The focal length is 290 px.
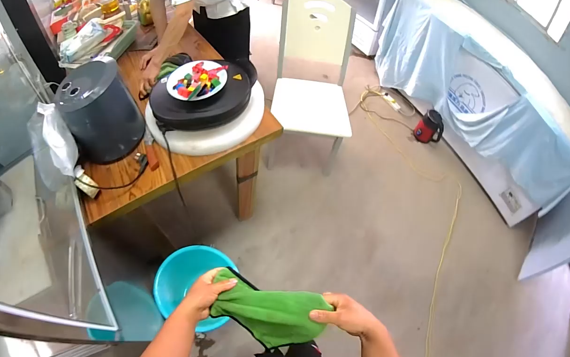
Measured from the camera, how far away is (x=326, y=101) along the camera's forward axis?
1.466m

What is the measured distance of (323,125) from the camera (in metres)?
1.334

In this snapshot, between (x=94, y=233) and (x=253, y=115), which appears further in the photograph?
(x=253, y=115)

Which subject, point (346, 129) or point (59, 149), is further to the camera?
point (346, 129)

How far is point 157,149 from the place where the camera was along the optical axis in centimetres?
85.7

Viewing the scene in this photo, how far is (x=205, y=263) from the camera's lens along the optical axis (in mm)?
1094

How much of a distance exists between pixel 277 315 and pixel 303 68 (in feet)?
6.079

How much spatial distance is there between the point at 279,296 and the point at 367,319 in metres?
0.165

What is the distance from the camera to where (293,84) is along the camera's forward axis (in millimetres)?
1525

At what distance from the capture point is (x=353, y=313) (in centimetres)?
44.5

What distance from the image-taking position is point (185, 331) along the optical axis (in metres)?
0.426

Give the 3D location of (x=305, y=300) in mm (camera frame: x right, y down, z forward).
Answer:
(40, 213, 476)

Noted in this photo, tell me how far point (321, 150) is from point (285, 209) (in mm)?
409

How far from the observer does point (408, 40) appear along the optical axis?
5.677 ft

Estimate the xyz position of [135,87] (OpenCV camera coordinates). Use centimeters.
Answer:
(-59.7, -37.9, 101.6)

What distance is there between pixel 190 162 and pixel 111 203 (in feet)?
0.919

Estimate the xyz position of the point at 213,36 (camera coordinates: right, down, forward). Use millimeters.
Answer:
(-310, -658, 1179)

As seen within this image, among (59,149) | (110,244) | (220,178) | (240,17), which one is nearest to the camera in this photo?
(59,149)

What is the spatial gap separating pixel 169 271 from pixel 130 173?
45.3 centimetres

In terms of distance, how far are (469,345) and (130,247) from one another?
5.656 feet

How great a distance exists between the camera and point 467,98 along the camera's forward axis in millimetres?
1558

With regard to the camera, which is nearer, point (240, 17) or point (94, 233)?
point (94, 233)

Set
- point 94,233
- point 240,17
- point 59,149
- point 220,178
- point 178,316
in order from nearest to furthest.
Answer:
point 178,316 → point 59,149 → point 94,233 → point 240,17 → point 220,178
